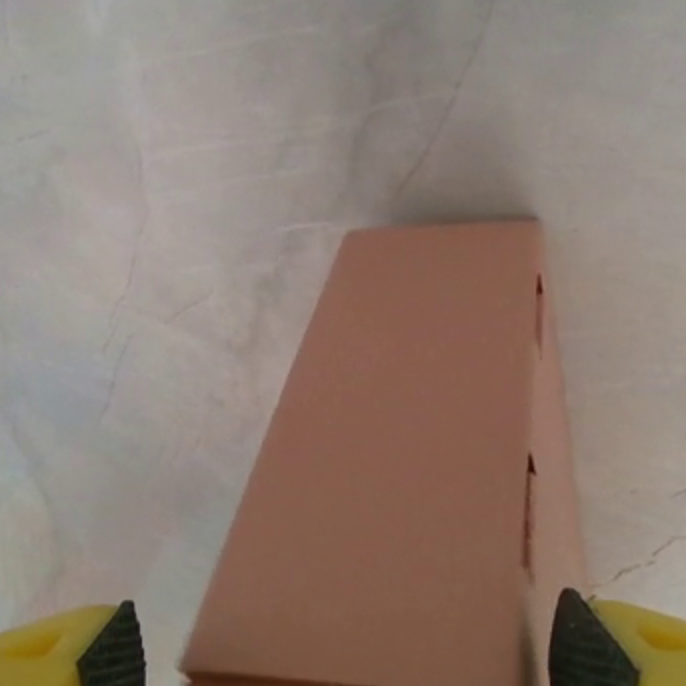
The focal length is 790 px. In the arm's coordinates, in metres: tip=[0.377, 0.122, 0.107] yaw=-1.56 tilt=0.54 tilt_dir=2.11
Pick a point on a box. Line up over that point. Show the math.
Box: at (367, 655)
Going straight down, the gripper lands at: (345, 643)
Offset right in the image ≈ 0.005 m
Offset up in the image ≈ 0.007 m
Image right, in the arm's axes = (cos(yaw), sin(yaw)) = (cos(-1.56), sin(-1.56)) = (0.011, -1.000)
Image up, in the arm's axes = (-sin(yaw), cos(yaw)) = (1.000, 0.011)
Move = offset right · image right + offset up · image up = 0.005 · (0.011, -1.000) + 0.007 · (1.000, 0.011) = (0.007, -0.005) m
Goal = tip + move = (0.377, 0.122) + (0.007, -0.005) = (0.384, 0.117) m
Distance to move = √(0.007² + (-0.005)²) = 0.009 m
Lined up before the move (within 0.02 m)? 0.009 < 0.02, so yes
